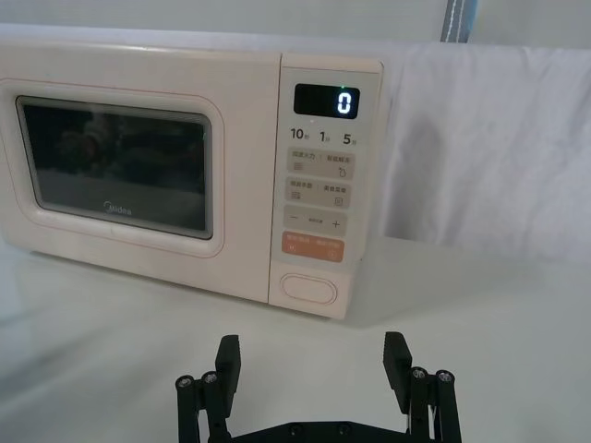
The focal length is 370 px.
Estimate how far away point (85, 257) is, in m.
0.42
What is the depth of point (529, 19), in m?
0.64
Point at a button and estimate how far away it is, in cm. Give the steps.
Position in the image: (307, 288)
Opposite edges: (281, 283), (336, 294)
Size in pixels = sqrt((336 - 281)^2 + (294 - 283)^2) = 56 px
Physical size ≈ 5.5 cm
Distance from the camera = focal length * physical size / size in pixels = 370 * 5.5 / 56 = 36.3 cm
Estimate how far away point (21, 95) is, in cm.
35.9
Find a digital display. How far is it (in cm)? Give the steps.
Position in the image: (320, 101)
Opposite edges: (295, 97), (358, 103)
Size in pixels = sqrt((358 - 295)^2 + (103 - 97)^2) = 63 px
Physical size ≈ 5.1 cm
Distance from the camera = focal length * physical size / size in pixels = 370 * 5.1 / 63 = 30.0 cm
